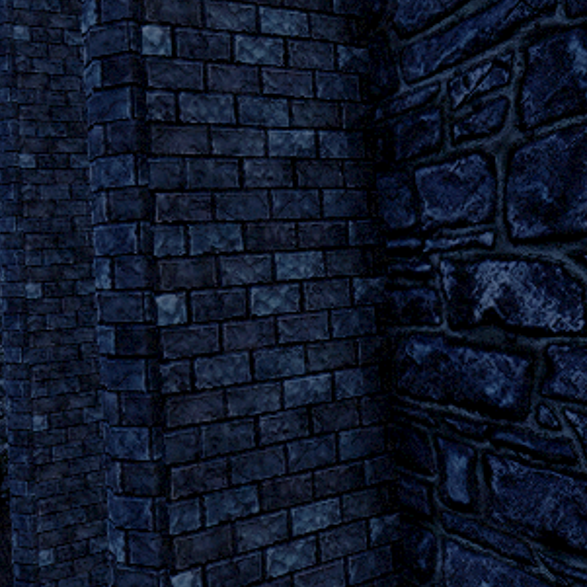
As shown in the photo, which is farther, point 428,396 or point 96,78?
point 428,396

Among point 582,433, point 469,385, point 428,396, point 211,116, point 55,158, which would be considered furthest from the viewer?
point 55,158

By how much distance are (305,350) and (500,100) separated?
1.75 meters

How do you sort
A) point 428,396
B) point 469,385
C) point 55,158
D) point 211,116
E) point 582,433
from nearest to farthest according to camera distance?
point 582,433 < point 211,116 < point 469,385 < point 428,396 < point 55,158

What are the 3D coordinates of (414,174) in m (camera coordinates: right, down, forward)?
(0.70, -0.74, 3.91)

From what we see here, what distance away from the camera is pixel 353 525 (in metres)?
4.12

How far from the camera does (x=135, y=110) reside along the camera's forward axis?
327 cm

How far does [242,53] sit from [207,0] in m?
0.36

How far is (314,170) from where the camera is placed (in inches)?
154

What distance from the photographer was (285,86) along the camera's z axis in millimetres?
3774

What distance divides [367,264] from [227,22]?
5.72ft

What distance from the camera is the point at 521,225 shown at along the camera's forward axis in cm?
336

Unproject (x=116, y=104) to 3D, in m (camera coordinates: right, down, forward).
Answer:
(-0.99, -1.06, 3.28)

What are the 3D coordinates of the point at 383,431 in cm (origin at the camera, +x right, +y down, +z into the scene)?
(53, 86, 424)

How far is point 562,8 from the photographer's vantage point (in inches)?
120

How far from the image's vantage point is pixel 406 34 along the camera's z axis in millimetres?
3834

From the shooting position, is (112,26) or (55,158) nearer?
(112,26)

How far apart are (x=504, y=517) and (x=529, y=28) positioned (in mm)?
2511

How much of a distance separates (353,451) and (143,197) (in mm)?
2054

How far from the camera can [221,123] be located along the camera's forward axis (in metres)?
3.53

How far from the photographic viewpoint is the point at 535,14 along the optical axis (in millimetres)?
3157

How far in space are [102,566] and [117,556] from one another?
14.5 ft

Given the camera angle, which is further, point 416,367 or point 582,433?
point 416,367
